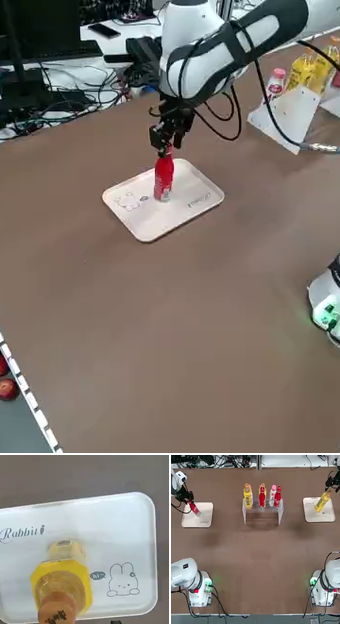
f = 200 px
How distant is the orange cap seen at 56,619 from the gripper fingertips? I need it in m.

0.009 m

